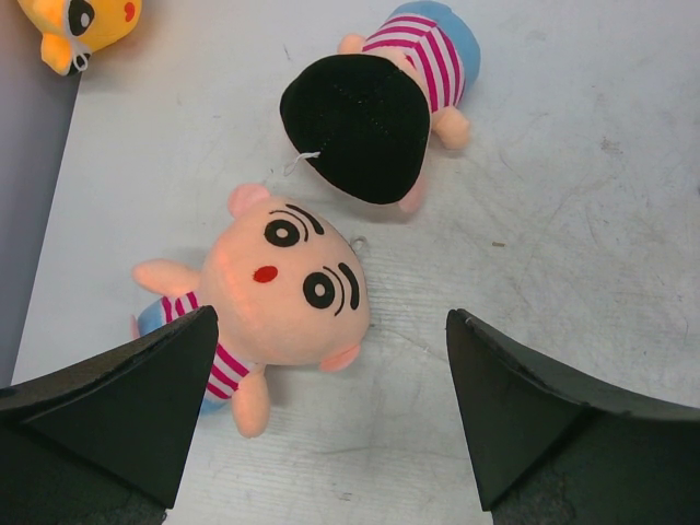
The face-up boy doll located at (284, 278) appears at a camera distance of two hundred fifty-five millimetres.
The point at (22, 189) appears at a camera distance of three hundred seventy millimetres.
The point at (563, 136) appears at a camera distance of three hundred sixty-six millimetres.
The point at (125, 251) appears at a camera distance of three hundred sixty-nine millimetres.
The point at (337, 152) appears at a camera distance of two hundred ninety millimetres.
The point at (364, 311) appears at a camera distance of two hundred eighty-one millimetres.
